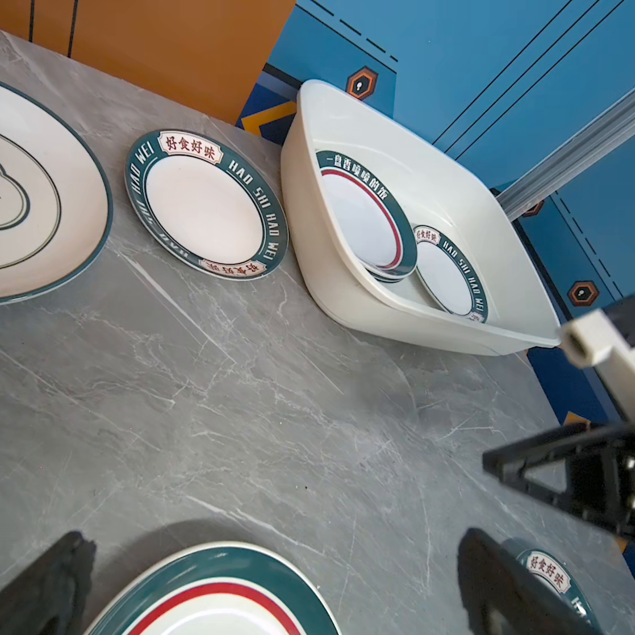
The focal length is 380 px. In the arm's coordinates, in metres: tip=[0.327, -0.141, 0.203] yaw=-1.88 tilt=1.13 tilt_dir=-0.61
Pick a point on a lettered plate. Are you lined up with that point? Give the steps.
Lettered plate: pixel (204, 200)
Going straight down, the gripper lands at: (104, 585)
Offset right in the picture ≈ 0.027 m
Offset up in the picture ≈ 0.331 m
Picture right, in the arm's axes = (cos(yaw), sin(yaw)) = (cos(-1.88), sin(-1.88)) = (-0.304, -0.953)
Picture up, in the arm's axes = (-sin(yaw), cos(yaw)) = (0.953, -0.304)
Move = offset right × picture right + offset up × picture up = 0.027 × (-0.304, -0.953) + 0.331 × (0.953, -0.304) = (0.307, -0.126) m
New position = tip + move = (0.327, -0.141) + (0.307, -0.126) = (0.634, -0.267) m
Length of the move = √(0.307² + (-0.126)²) = 0.332 m
Lined up (within 0.02 m)? 0.332 ≥ 0.02, so no
